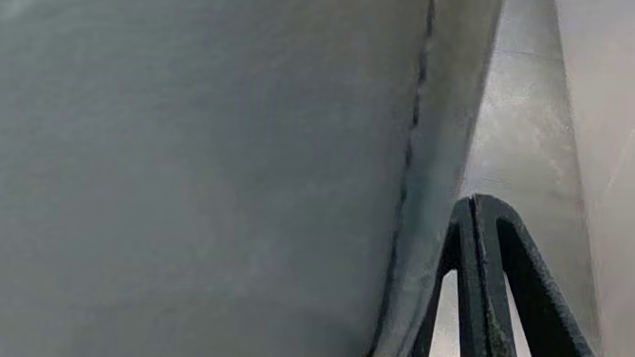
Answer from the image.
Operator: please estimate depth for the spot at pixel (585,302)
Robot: 0.94 meters.
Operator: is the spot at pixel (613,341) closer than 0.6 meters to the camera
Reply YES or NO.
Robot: NO.
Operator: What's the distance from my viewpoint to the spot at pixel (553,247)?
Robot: 1.05 meters.
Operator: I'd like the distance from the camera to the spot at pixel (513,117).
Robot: 1.30 meters.
